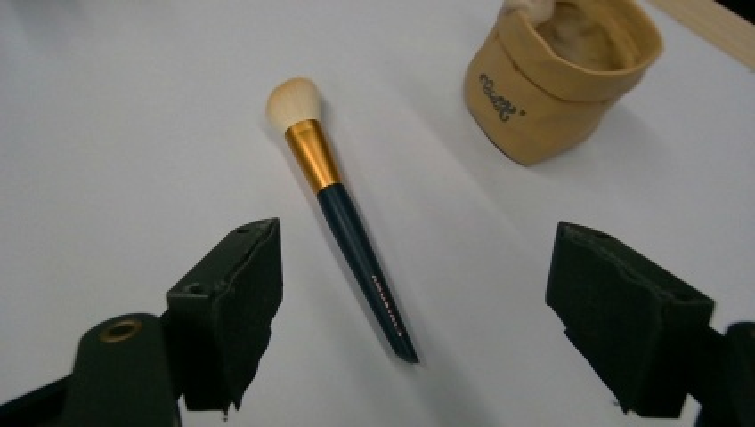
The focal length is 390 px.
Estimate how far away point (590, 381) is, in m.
0.184
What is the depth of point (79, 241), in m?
0.207
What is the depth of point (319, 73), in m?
0.265
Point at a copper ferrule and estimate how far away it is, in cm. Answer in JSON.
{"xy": [305, 136], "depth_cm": 22.0}
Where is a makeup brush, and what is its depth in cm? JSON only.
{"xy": [294, 96], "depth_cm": 22.6}
